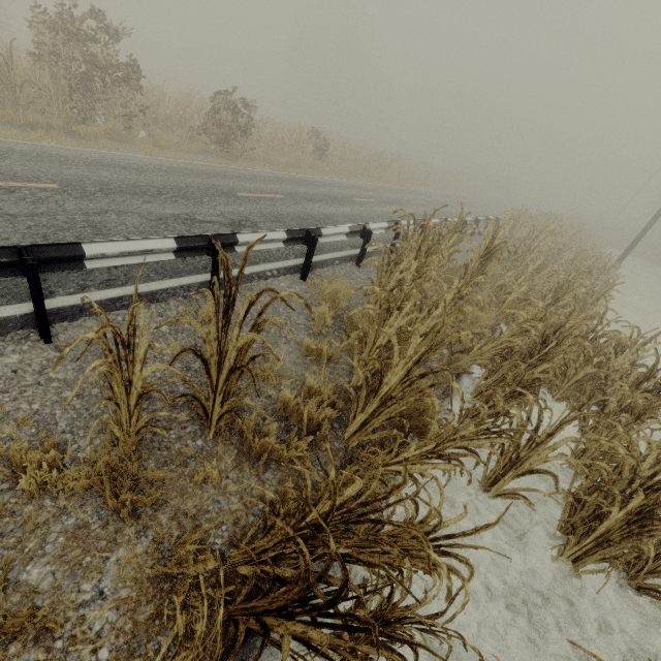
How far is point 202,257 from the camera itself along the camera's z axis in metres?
5.64

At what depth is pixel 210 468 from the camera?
2756mm

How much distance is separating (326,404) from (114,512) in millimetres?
2050

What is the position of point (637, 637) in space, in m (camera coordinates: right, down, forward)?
(3.02, 3.02, 3.24)

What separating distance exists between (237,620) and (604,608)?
149 inches

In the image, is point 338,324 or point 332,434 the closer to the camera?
point 332,434

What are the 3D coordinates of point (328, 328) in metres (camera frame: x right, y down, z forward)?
(-0.02, -0.02, 5.30)

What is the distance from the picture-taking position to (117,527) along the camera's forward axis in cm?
232

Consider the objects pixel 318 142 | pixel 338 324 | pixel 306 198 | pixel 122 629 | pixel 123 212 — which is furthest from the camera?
pixel 318 142

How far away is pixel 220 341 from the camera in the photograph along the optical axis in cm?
257

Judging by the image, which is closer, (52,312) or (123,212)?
(52,312)

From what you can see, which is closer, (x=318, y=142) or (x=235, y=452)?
(x=235, y=452)

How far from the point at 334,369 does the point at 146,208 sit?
5122mm

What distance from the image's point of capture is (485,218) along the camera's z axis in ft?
54.4

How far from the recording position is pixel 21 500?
2289 mm

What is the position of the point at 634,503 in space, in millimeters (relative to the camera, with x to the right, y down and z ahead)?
(2615, 1488, 2842)

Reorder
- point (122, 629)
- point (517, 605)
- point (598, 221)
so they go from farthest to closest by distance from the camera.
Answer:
point (598, 221), point (517, 605), point (122, 629)

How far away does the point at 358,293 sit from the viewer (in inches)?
266

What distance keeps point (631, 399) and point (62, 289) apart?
22.1 ft

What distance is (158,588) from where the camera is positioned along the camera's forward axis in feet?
7.01

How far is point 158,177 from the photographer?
8.44 m

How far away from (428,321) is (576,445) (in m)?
2.85
